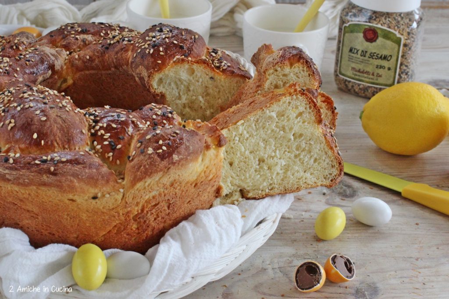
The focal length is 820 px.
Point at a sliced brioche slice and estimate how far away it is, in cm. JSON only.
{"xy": [277, 145], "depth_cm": 61.6}
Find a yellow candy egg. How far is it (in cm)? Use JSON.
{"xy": [89, 266], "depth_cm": 53.2}
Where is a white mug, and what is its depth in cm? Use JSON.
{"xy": [283, 30], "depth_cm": 89.8}
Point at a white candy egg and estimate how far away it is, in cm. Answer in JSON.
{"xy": [127, 265], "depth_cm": 54.9}
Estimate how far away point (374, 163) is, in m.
0.762
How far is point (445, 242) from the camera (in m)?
0.658
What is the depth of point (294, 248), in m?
0.647
